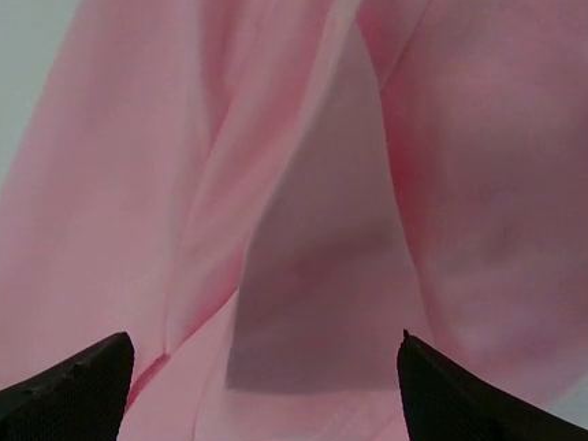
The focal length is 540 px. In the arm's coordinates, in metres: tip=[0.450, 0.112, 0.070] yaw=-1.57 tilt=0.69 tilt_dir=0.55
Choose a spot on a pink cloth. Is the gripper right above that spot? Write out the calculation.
Pink cloth: at (291, 159)
Spot straight below the gripper: (315, 302)
Offset right in the picture: about -0.006 m
Offset up in the picture: about 0.048 m
Picture right, in the arm's axes = (cos(yaw), sin(yaw)) = (cos(-1.57), sin(-1.57)) = (0.001, -1.000)
Picture up, in the arm's axes = (-sin(yaw), cos(yaw)) = (1.000, 0.001)
Move = offset right * picture right + offset up * picture up = -0.006 * (0.001, -1.000) + 0.048 * (1.000, 0.001) = (0.048, 0.006) m
New position = tip + move = (0.450, 0.112) + (0.048, 0.006) = (0.498, 0.118) m
Length of the move = sqrt(0.048^2 + 0.006^2) = 0.048 m
Lined up (within 0.02 m)? 0.048 >= 0.02, so no
